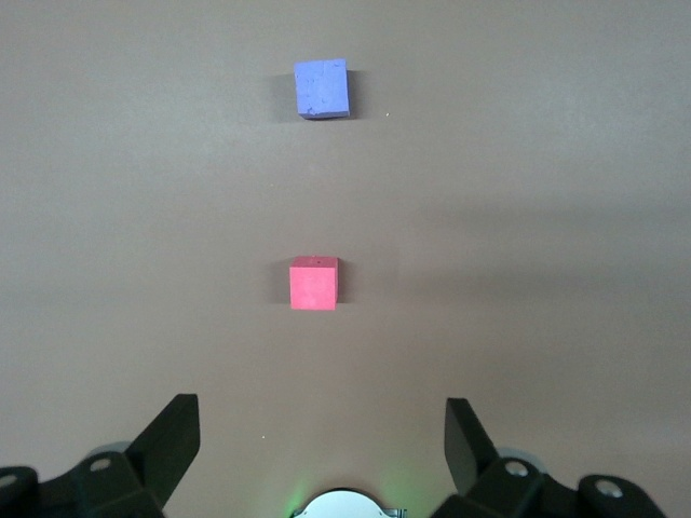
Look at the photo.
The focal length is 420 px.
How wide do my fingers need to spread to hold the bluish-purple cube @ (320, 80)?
6.0 cm.
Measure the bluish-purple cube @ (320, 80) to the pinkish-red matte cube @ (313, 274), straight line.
23.8 cm.
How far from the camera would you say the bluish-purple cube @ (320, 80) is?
49.4 cm.
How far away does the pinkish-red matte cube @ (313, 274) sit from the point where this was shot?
54.9 cm.
